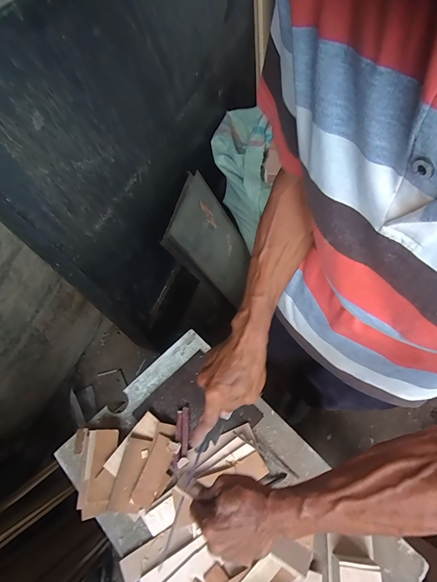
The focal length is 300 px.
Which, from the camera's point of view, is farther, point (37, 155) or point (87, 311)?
point (87, 311)

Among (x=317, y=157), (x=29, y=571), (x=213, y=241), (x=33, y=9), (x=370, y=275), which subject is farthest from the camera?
(x=213, y=241)

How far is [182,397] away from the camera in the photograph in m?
0.608

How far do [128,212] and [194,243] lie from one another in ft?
0.866

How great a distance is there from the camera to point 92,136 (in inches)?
23.63

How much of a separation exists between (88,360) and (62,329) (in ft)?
0.648

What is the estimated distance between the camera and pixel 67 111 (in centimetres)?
54.8

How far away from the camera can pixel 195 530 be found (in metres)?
0.498

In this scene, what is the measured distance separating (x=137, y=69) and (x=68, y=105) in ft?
0.778

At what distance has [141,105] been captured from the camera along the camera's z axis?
706 mm

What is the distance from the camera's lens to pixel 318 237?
0.987 ft

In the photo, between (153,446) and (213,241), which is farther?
(213,241)

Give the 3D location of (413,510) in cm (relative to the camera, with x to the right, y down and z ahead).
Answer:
(16.4, 18.5, 24.8)

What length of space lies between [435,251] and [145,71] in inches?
30.23

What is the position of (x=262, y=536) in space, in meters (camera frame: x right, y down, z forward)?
(0.049, 0.273, 0.334)

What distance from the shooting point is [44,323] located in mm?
995

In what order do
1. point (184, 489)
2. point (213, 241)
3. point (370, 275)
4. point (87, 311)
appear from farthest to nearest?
point (87, 311)
point (213, 241)
point (184, 489)
point (370, 275)

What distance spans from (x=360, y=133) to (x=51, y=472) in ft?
3.491

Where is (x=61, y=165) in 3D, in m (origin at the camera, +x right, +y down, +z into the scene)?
(-0.275, -0.221, 0.548)

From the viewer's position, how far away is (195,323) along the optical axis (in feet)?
4.203

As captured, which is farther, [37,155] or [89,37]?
[89,37]

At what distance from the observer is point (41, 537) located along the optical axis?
0.811 meters

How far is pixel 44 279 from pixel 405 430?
1.271 m
